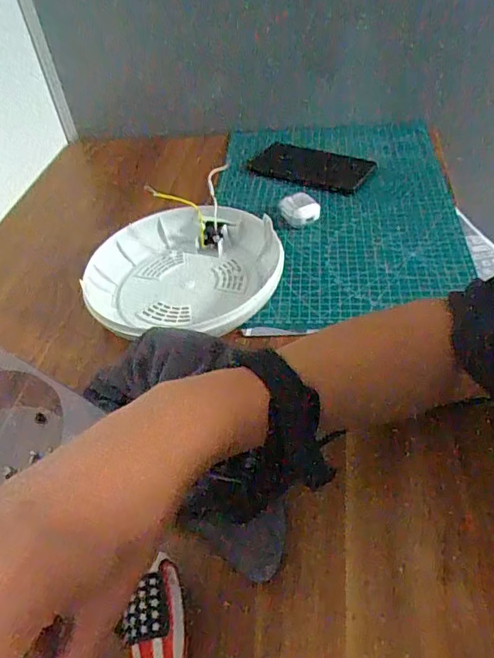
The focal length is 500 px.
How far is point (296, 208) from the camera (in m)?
0.581
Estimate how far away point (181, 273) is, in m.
0.503
